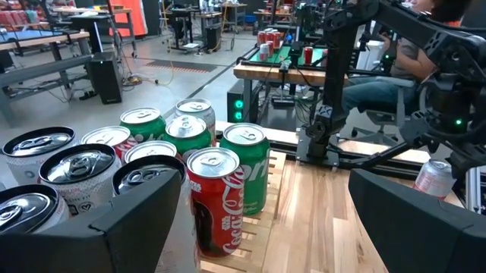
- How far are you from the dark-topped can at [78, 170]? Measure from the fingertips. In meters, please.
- 0.161 meters.
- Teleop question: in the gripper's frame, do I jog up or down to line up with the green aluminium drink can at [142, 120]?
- Down.
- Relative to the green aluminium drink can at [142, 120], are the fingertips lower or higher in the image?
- Lower.
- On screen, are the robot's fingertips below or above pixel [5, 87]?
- Below.
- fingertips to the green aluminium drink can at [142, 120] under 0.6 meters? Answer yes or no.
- Yes.
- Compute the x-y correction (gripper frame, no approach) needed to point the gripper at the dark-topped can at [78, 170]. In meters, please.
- Left: 0.139 meters / down: 0.033 meters.
